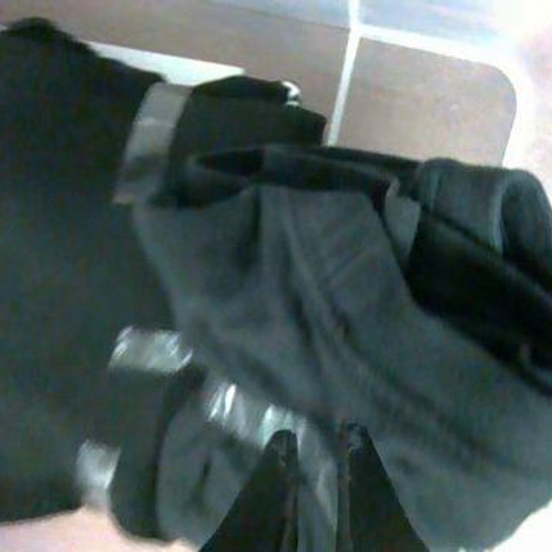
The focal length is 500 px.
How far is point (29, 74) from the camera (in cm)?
15.7
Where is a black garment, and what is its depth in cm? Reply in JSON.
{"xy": [450, 351], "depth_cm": 10.2}
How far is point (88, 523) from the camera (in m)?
0.243
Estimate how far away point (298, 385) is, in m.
0.127
